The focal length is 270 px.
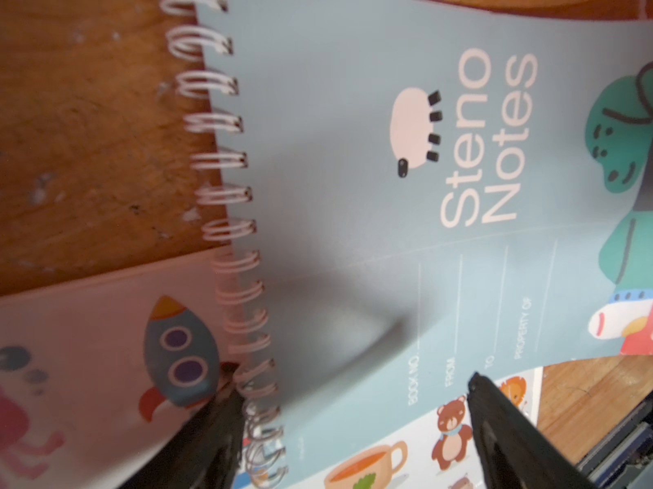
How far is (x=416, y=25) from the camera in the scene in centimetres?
7.8

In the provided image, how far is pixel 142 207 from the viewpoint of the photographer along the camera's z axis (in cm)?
7.8

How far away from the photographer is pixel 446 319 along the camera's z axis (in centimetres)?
11.1

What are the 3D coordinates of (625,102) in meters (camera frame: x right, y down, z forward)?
(0.127, -0.057, 0.105)

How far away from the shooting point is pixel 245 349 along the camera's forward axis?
3.67 inches

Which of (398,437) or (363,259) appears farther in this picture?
(398,437)

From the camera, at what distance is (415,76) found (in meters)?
0.08

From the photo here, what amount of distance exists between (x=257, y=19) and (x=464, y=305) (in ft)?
0.38

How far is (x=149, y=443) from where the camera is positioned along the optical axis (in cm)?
9.1

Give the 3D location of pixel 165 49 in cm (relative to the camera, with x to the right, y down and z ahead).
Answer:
(-4.0, -4.5, 7.0)

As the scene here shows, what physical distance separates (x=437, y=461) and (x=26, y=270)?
0.587 feet

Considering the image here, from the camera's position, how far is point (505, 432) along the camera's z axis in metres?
0.07

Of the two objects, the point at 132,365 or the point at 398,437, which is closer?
the point at 132,365

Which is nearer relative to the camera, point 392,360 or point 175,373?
point 175,373

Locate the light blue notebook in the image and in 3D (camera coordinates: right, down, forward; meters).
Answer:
(356,237), at (0.011, -0.002, 0.091)

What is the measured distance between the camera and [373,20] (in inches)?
2.97

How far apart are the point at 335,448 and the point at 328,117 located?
0.391 ft
